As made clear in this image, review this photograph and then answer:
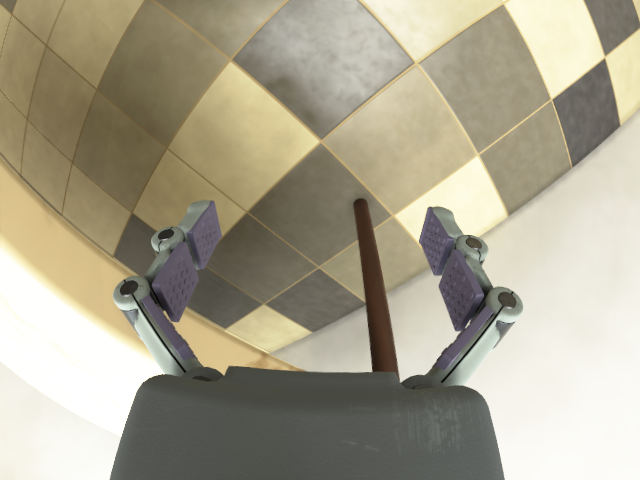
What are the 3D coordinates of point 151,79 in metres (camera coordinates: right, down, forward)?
(-0.541, -0.516, 0.680)

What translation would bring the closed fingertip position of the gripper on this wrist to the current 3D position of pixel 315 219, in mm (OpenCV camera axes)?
(-17, -64, 875)

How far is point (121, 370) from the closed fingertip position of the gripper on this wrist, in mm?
191

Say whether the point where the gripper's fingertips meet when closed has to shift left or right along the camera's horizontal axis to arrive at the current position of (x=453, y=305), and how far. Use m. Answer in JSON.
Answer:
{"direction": "right", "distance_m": 0.053}

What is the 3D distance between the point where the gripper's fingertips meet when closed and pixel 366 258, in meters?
0.59

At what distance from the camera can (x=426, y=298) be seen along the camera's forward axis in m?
1.07

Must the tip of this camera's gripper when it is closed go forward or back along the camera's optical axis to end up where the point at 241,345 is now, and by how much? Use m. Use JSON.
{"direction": "forward", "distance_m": 0.071}

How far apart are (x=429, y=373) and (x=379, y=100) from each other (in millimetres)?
820

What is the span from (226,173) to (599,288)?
128.3 centimetres

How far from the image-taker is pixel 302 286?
1243 millimetres

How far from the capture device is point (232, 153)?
0.86 meters

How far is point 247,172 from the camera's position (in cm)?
90.0

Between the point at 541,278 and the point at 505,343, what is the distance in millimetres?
253

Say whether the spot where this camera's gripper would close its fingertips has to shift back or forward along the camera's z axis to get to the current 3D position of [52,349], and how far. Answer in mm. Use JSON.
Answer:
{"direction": "forward", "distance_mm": 32}

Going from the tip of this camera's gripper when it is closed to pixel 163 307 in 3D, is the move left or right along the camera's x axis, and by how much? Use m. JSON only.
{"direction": "left", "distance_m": 0.060}

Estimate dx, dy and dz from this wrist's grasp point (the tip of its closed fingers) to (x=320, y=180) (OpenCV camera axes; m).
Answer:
(0.001, -0.188, 0.776)

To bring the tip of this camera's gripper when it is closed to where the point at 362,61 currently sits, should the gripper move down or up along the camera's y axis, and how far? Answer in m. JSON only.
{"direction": "up", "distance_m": 0.492}

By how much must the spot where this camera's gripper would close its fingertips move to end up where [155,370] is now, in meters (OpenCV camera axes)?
(-0.110, 0.098, 0.011)

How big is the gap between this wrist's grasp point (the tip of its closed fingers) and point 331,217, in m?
0.87

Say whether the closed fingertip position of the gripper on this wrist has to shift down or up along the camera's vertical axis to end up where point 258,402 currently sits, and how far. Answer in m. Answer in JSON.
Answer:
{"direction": "down", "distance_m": 0.040}
